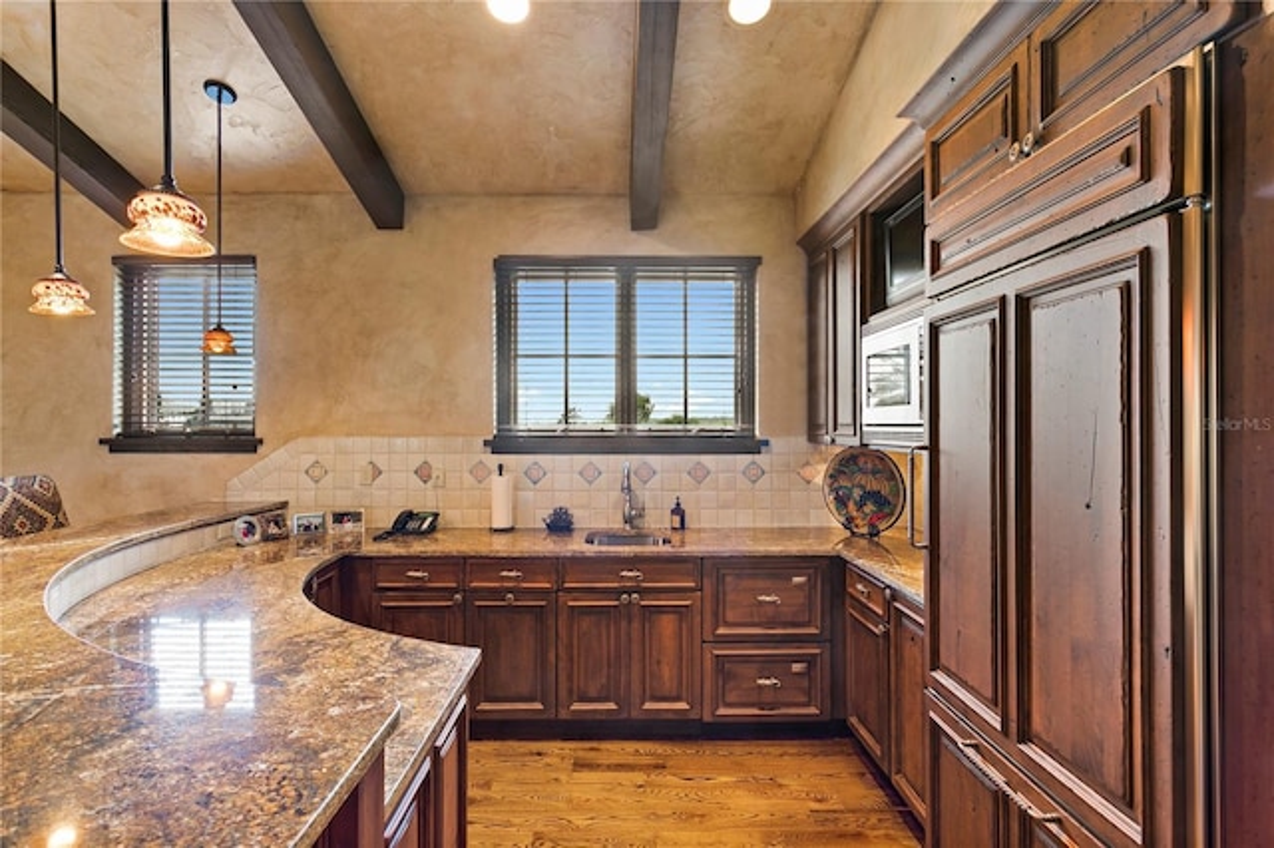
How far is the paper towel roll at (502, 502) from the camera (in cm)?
325.6
